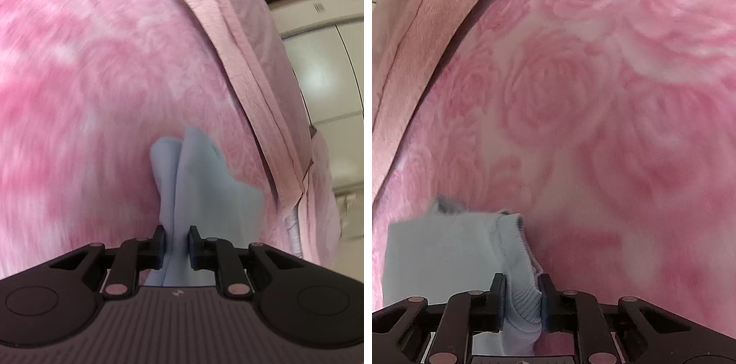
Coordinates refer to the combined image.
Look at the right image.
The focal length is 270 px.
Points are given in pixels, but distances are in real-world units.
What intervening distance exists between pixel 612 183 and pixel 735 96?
0.290ft

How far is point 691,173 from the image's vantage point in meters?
0.12

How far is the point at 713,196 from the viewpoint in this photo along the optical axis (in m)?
0.11

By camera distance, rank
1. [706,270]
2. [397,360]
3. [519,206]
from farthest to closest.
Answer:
[519,206] → [706,270] → [397,360]

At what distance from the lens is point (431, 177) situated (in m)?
0.35

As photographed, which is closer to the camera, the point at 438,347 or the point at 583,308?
the point at 438,347

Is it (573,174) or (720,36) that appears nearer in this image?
(720,36)

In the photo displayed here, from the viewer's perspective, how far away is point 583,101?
187mm

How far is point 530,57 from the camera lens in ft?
0.80

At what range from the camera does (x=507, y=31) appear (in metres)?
0.29

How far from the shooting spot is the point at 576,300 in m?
0.09

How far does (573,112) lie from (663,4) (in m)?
0.11

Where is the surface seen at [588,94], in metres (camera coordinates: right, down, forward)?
(0.026, -0.062, 0.185)

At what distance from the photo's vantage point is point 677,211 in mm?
123

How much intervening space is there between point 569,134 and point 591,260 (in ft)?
0.29

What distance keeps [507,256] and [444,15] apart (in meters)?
0.37

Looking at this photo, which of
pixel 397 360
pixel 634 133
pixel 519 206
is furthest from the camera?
pixel 519 206

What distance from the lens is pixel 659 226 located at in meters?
0.13

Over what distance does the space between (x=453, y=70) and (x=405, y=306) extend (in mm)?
372

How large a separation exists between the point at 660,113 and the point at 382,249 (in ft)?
1.96

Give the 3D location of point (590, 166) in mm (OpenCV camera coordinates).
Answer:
(23, -10, 170)

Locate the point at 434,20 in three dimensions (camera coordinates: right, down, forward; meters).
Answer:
(-0.168, -0.251, 0.327)

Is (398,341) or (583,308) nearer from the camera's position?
(398,341)
